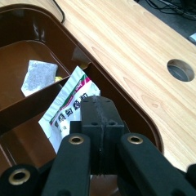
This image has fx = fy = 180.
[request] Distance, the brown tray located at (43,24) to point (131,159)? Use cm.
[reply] approximately 23.9 centimetres
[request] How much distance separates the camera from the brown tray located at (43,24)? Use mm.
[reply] approximately 244 millimetres
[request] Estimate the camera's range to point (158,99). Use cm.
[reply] approximately 27.6 centimetres
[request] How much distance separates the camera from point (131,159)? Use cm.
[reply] approximately 6.2 centimetres
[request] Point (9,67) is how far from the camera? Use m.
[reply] approximately 0.235 metres
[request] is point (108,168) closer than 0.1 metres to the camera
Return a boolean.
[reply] true
